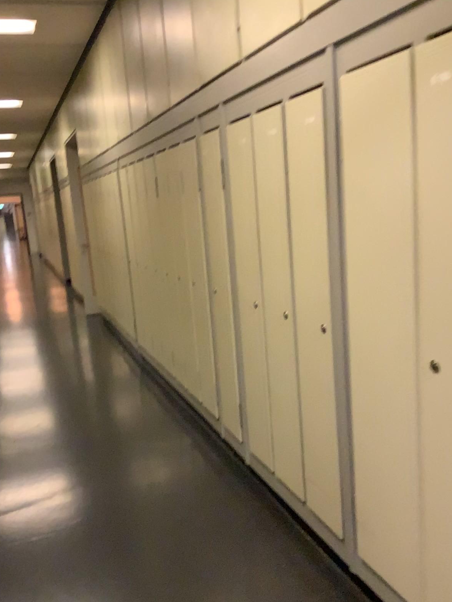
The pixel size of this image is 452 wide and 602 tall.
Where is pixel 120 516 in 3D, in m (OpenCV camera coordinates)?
(-0.49, 1.00, 2.79)

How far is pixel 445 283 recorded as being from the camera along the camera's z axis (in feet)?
4.97

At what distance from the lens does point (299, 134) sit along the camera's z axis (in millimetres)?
2166

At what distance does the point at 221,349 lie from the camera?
3.32 metres

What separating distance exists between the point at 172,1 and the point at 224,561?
9.41ft

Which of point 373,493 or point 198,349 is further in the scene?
point 198,349

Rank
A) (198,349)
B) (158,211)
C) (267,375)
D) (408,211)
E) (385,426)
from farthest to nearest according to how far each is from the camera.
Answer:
(158,211) > (198,349) > (267,375) > (385,426) > (408,211)

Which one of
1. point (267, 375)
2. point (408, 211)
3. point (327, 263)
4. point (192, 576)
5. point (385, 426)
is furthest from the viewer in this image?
point (267, 375)

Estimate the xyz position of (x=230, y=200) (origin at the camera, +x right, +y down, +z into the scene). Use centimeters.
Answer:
(2, -48, 292)

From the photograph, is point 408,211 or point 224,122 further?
point 224,122

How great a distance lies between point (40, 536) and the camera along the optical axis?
8.68 feet

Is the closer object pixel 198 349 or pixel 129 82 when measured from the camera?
pixel 198 349

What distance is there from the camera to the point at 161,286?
14.8ft

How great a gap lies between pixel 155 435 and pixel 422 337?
2.44 meters

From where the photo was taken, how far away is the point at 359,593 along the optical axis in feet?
7.06

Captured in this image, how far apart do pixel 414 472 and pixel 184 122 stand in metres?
2.45

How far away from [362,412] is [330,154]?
844 mm

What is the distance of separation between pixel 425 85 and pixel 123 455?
8.68 ft

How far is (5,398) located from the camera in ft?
15.1

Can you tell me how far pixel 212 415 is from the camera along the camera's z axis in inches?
144

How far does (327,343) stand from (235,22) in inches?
55.4

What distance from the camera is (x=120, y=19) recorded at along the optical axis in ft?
15.5

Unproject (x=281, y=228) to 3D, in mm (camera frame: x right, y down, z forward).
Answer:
(218, -282, 2399)
